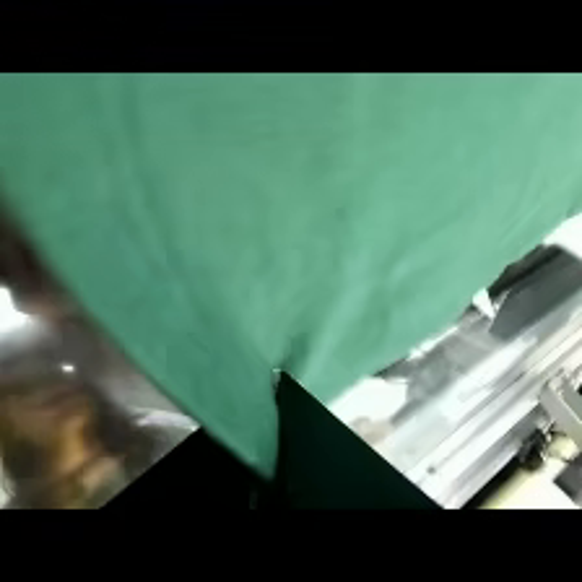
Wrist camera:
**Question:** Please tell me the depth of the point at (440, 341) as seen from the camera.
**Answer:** 0.334 meters

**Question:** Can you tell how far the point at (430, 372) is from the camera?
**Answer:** 0.344 meters

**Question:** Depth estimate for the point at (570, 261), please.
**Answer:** 0.409 meters

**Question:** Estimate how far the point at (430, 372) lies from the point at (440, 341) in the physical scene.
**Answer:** 0.020 meters

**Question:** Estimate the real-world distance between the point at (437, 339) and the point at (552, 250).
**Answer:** 0.112 meters

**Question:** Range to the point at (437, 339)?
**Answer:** 0.331 meters

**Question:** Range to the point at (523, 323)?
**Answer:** 0.400 meters

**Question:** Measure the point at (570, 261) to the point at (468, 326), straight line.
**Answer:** 0.111 meters

